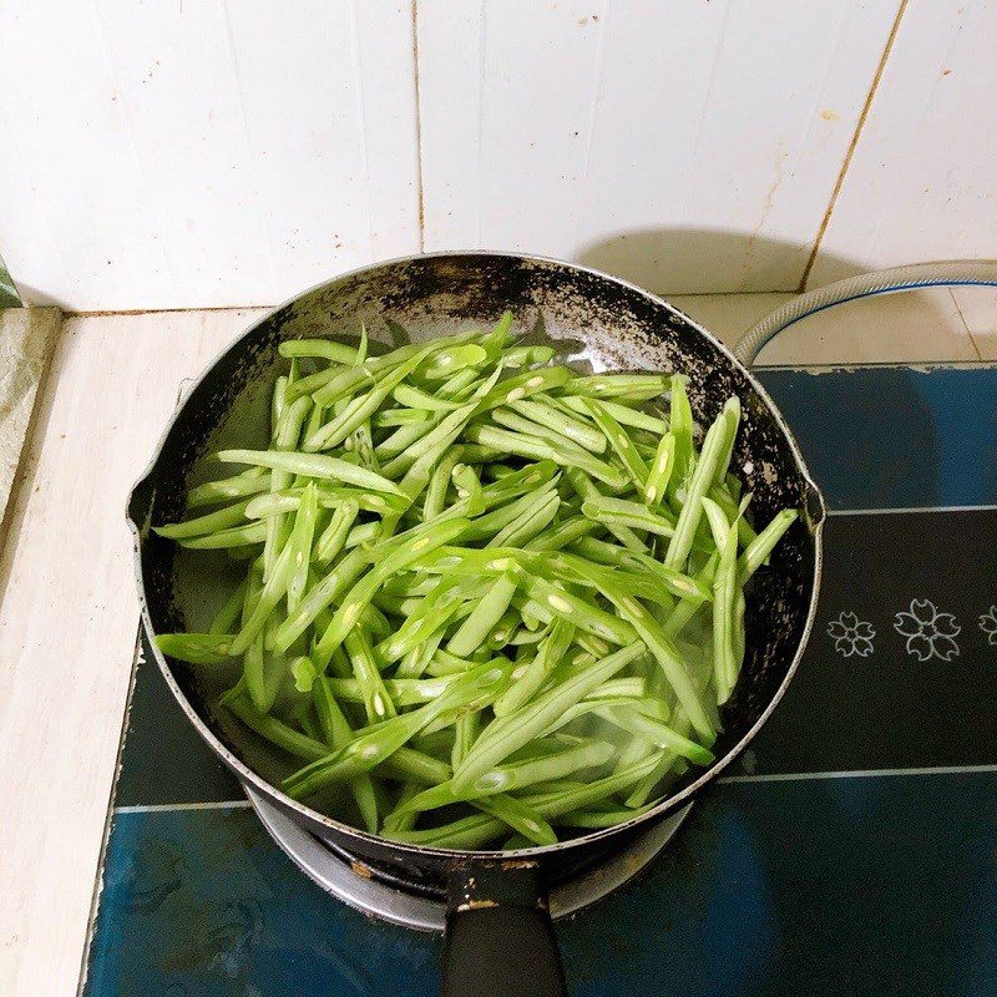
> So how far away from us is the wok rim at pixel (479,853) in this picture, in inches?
around 21.1 inches
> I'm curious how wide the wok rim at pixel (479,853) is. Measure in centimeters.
around 27.0 centimeters
